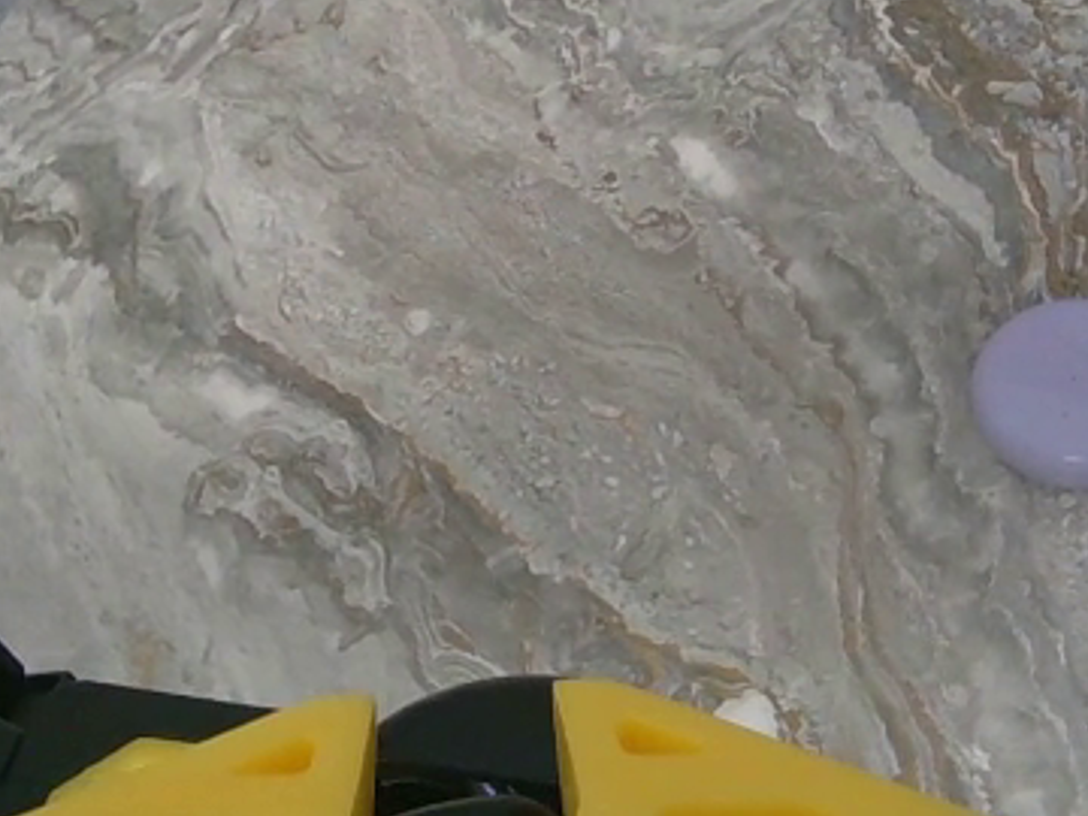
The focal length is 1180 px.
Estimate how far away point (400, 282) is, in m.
0.44
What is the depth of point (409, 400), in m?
0.41
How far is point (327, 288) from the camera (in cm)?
45.6
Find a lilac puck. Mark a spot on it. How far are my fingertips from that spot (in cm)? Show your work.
Where the fingertips would meet: pixel (464, 744), depth ~ 9.3 cm
Lilac puck: pixel (1074, 385), depth ~ 29.5 cm
Ahead = object depth - fingertip depth = 29.5 - 9.3 = 20.2 cm
Right of the fingertips ~ 15.6 cm
Down from the fingertips ~ -1.3 cm
Straight-line distance = sqrt(ahead**2 + right**2 + down**2) = sqrt(20.2**2 + 15.6**2 + (-1.3)**2) = 25.6 cm
